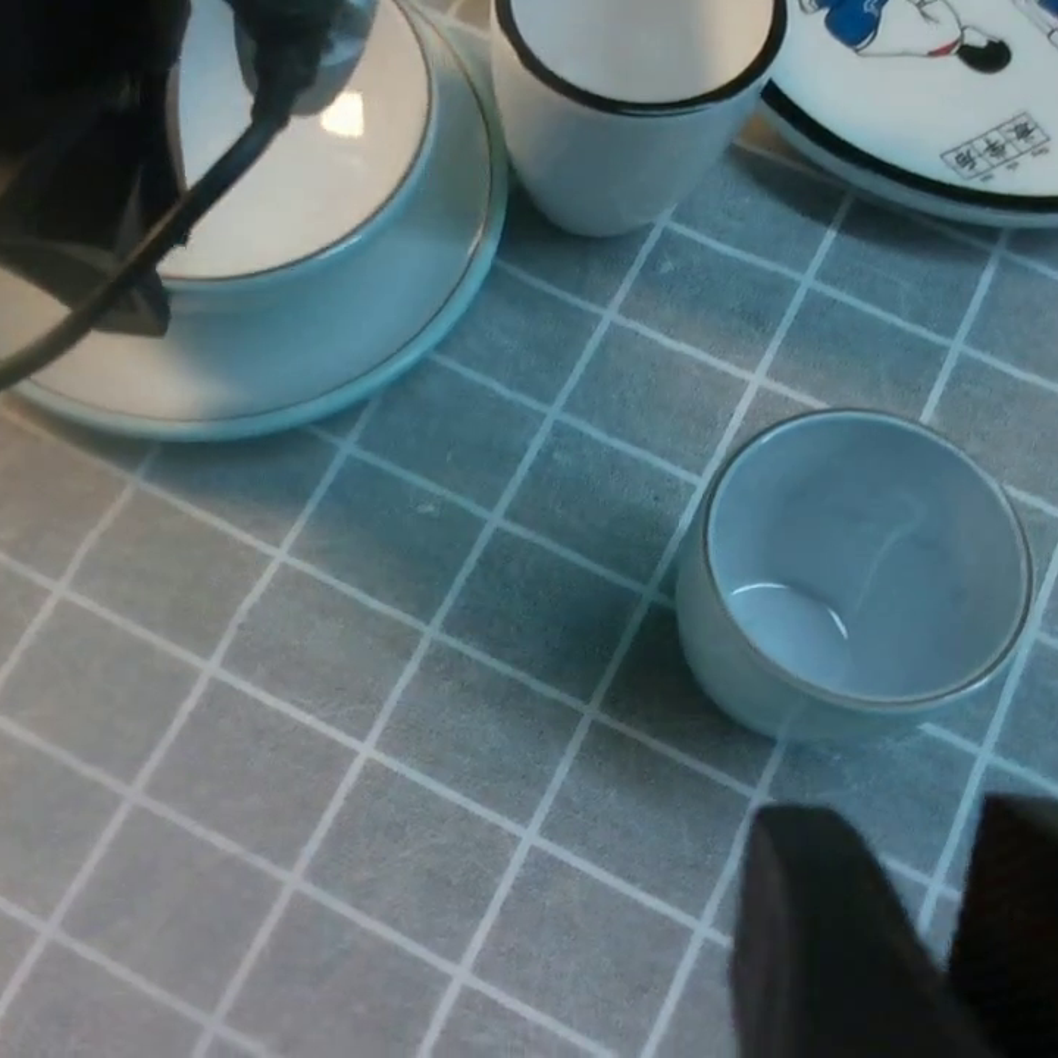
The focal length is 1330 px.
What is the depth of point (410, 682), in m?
0.36
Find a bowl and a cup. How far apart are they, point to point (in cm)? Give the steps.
Bowl: pixel (857, 553), depth ≈ 35.2 cm
Cup: pixel (628, 78), depth ≈ 35.6 cm
Gap in the image plane ≈ 14.0 cm
Depth gap = 35.6 - 35.2 = 0.4 cm
Total distance = √(gap in the image plane² + depth gap²) = √(14.0² + 0.4²) = 14.0 cm
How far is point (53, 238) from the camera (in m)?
0.31
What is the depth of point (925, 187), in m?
0.40
